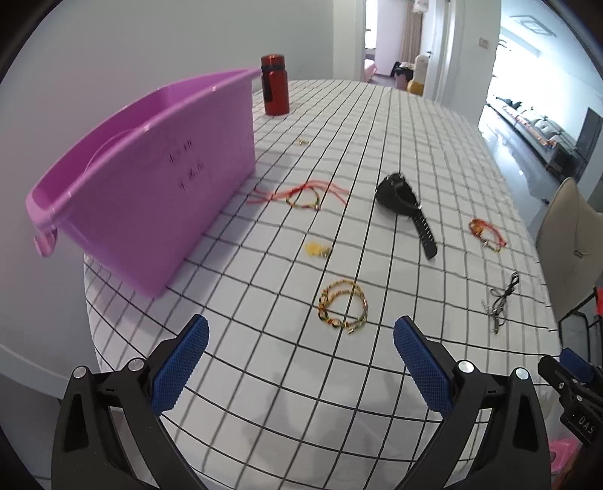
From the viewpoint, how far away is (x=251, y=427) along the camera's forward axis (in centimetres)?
17.3

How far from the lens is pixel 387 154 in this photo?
433 millimetres

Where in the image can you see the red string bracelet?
[301, 195]

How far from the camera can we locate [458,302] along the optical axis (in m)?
0.24

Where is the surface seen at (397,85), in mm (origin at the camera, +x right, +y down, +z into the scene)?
(1782, -3097, 3199)

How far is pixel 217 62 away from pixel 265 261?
2.262ft

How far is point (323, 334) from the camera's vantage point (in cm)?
23.0

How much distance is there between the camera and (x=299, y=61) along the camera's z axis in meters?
1.01

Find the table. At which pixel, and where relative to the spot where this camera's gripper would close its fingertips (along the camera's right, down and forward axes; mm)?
(395,124), offset (260, -389, 404)

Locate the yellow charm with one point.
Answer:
[317,248]

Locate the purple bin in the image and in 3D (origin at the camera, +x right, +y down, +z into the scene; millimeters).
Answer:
(151, 181), at (-145, -69, 183)

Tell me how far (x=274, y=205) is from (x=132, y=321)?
0.27 m

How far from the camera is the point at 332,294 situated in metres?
0.26

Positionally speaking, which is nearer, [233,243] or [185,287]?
[185,287]

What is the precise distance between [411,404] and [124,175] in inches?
13.53

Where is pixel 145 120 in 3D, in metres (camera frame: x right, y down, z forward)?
(-0.297, -0.252, 0.314)

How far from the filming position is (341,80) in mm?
861

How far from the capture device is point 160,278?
9.72 inches

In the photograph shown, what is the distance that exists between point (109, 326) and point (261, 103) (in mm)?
757

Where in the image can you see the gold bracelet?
(343, 305)

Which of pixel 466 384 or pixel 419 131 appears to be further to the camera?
pixel 419 131

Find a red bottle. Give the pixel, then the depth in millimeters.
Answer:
(274, 84), 495 millimeters
